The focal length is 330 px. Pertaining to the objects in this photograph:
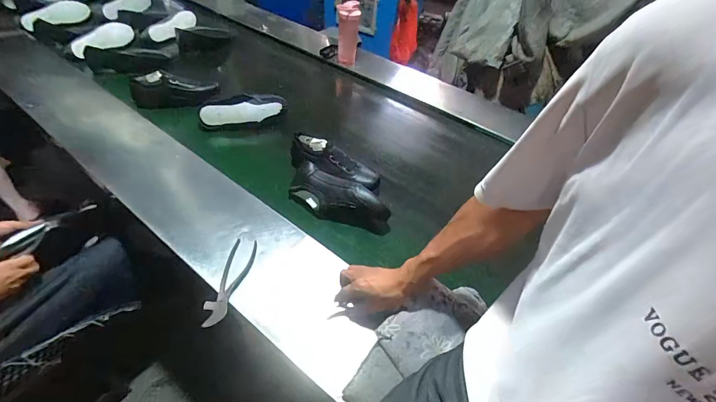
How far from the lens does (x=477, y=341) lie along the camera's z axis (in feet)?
1.382

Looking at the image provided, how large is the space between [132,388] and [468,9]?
2113 millimetres

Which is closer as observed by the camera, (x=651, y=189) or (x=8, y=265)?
(x=651, y=189)

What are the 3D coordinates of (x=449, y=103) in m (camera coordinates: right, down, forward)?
(0.417, -0.444, 1.520)

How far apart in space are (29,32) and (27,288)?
1.374 m

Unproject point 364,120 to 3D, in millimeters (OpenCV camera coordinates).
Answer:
(26, -313, 1302)

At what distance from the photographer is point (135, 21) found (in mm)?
1676

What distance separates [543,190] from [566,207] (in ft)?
0.286

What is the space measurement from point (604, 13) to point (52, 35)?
2.273 meters

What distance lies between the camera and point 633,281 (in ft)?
0.703

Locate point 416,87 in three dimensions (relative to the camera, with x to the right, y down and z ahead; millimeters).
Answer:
(261, -504, 1488)

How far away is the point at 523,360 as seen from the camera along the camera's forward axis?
0.308m

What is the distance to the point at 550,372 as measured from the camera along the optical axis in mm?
270

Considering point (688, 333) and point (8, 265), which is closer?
point (688, 333)

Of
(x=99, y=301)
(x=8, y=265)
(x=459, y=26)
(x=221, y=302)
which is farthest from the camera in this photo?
(x=459, y=26)

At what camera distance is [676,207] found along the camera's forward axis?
196mm

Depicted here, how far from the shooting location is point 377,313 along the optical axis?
2.030 ft

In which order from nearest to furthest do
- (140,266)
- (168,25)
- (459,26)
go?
1. (140,266)
2. (168,25)
3. (459,26)

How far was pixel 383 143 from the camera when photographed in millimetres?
1285

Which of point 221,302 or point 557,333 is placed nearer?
point 557,333

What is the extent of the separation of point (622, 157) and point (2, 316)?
1.105m

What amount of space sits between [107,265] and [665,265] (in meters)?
1.158

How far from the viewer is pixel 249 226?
0.791m
